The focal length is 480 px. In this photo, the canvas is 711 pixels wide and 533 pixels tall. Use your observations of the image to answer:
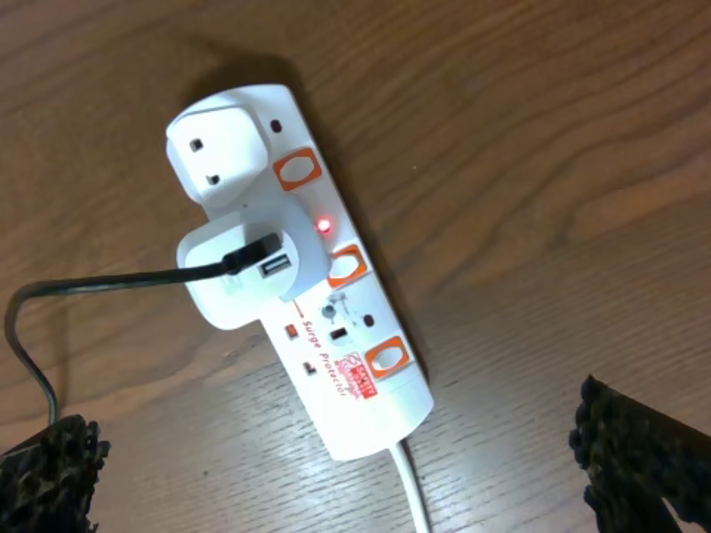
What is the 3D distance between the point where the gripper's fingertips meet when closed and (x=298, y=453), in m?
0.222

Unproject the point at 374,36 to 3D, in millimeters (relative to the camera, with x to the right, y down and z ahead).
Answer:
(9, -120, 250)

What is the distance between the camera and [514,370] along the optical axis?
0.283 metres

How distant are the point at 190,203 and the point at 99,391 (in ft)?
0.452

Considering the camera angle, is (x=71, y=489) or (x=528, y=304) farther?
(x=528, y=304)

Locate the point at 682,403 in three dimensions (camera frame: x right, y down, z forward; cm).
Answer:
(18.3, 7.7, 28.4)

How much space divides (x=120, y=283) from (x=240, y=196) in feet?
0.317

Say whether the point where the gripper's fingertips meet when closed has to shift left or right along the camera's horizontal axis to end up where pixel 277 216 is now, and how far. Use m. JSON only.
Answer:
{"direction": "left", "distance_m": 0.027}

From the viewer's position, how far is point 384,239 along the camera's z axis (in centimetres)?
27.0

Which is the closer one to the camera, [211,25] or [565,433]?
[211,25]

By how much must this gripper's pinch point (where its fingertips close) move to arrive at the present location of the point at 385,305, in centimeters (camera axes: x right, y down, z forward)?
(2.3, -1.4, 16.3)

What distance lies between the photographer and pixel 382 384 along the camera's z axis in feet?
0.851

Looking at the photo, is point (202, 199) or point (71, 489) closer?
point (71, 489)

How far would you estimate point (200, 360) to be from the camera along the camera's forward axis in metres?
0.289

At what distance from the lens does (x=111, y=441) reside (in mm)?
302

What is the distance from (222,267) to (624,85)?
0.722 feet

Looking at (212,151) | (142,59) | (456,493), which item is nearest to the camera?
(212,151)

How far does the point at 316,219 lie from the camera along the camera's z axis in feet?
0.802

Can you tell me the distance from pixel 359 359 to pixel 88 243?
17.5 cm

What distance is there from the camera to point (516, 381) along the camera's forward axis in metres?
0.284

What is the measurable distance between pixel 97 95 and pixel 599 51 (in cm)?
26.8

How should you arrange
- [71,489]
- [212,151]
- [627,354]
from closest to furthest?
[71,489] < [212,151] < [627,354]

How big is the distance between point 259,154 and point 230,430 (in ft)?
0.569

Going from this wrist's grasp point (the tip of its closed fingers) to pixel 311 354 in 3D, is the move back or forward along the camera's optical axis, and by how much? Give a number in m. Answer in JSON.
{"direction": "forward", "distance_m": 0.164}

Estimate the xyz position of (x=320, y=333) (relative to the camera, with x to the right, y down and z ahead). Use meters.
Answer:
(-0.019, 0.036, 0.255)

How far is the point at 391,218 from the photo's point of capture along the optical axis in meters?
0.268

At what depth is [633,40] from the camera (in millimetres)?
248
